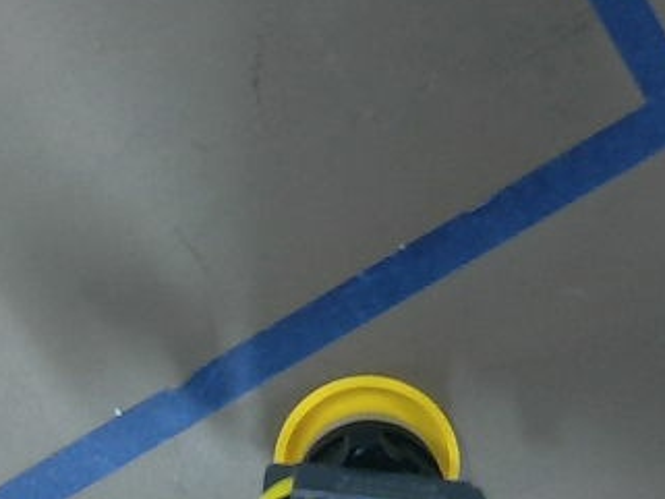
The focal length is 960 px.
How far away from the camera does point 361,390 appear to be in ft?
0.662

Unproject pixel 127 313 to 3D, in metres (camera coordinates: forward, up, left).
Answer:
(0.201, -0.013, 0.043)

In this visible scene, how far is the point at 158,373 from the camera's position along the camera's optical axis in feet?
0.666

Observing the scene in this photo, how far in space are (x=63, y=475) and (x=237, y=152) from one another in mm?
79

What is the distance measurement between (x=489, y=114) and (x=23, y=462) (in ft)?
0.402

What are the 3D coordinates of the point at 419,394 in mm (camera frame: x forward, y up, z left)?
(200, -30, -18)

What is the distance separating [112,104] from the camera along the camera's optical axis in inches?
7.61

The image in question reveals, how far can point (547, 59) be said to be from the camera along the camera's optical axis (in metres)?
0.194

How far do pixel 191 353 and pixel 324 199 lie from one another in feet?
0.140

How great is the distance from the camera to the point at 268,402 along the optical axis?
0.670 feet

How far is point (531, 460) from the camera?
208mm

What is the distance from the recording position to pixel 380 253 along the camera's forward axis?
0.654 feet

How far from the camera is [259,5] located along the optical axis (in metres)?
0.190

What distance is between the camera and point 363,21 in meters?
0.191

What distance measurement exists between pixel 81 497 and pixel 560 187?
0.121 meters

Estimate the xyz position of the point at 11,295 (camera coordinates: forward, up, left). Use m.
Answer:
(0.199, -0.009, 0.067)

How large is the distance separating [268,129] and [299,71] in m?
0.013
